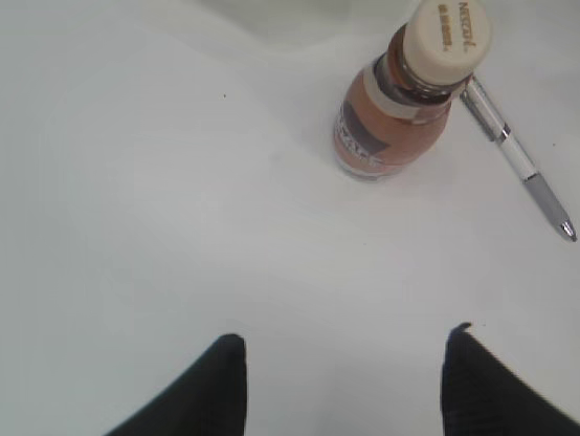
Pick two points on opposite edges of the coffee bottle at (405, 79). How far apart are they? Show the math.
Real size ≈ 4.4 cm
Opposite edges: (379, 57), (447, 116)
Size in pixels = √((447 − 379)² + (116 − 57)²) = 90 px
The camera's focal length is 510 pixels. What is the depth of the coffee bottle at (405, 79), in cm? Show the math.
Distance from the camera = focal length × real size / size in pixels = 510 × 4.4 / 90 = 24.9 cm
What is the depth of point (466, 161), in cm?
36.7
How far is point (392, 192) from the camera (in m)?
0.359
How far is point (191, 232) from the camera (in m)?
0.341
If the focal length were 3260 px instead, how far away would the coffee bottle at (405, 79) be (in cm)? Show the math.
Distance from the camera = focal length × real size / size in pixels = 3260 × 4.4 / 90 = 159.4 cm
